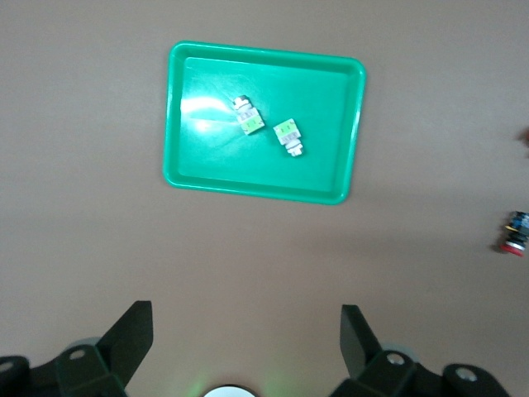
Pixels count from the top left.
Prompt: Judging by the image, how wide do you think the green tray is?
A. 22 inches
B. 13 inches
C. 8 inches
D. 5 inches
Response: B.

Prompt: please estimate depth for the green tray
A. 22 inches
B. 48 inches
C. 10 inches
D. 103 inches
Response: A.

